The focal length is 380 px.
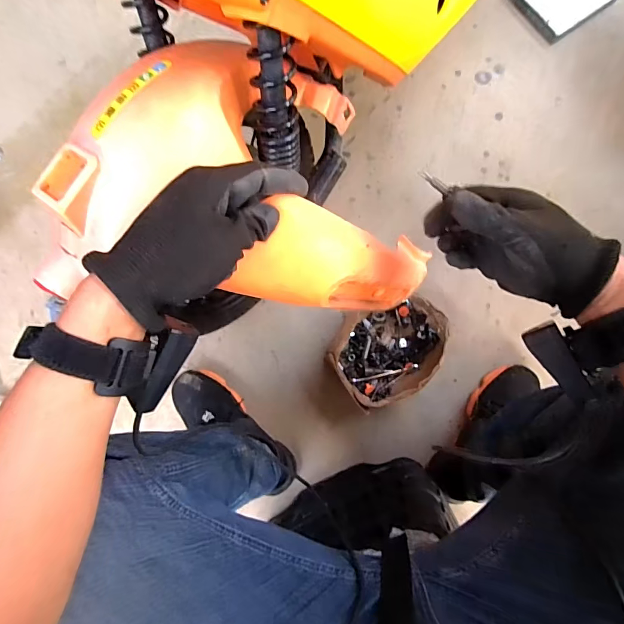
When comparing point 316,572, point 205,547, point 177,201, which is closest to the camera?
point 177,201

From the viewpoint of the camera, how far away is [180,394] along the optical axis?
2.199 feet

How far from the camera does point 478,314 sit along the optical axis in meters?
0.738

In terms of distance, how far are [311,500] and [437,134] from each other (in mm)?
753

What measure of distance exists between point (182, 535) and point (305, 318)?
17.77 inches

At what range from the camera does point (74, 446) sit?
8.65 inches

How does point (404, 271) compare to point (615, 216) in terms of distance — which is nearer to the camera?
point (404, 271)

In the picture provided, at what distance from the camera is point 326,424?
72.6cm

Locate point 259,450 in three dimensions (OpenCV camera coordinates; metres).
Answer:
(-0.078, 0.208, 0.575)

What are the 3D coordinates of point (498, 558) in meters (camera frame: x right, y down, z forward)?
(0.182, 0.241, 0.375)

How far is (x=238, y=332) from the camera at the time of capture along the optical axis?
74.3 cm

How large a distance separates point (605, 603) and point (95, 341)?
431 mm

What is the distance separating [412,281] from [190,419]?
1.467 ft

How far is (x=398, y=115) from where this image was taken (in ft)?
2.660

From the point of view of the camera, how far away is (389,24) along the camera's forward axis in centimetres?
50.4

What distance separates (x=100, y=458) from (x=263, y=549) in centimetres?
19.1

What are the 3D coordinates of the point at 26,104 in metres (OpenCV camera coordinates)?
(-0.620, -0.449, 0.832)

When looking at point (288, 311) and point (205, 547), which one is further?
point (288, 311)

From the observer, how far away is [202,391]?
669mm

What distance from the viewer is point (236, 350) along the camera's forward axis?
74.2 centimetres

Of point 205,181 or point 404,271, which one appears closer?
point 205,181

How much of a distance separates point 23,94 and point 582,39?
1215mm

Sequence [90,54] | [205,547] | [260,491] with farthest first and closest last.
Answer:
[90,54] → [260,491] → [205,547]
